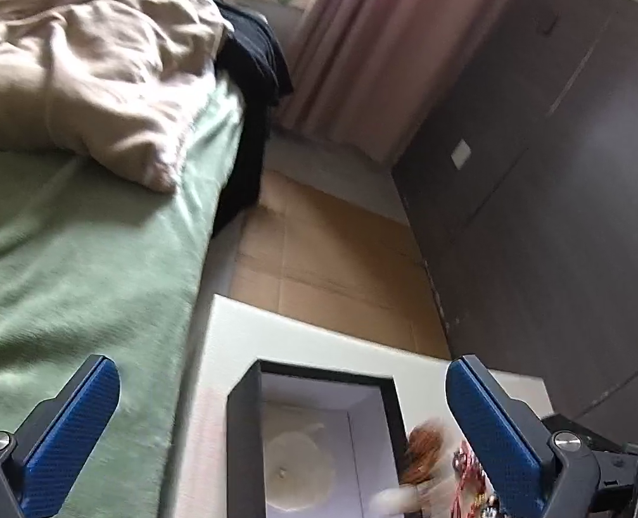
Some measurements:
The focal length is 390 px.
Query: camera to pixel <398, 192> distance pls
Result: Around 1.734 metres
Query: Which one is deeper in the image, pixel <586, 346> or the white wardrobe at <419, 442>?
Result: Not in frame
Query: Find the distance between pixel <92, 7> and the dark wardrobe at <593, 184>.
Result: Around 1.106 metres
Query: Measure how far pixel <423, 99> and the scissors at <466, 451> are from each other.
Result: Not in frame
Query: At which pixel can you see a white table, and how far away, in metres?
Result: <239, 342>, 0.297 metres
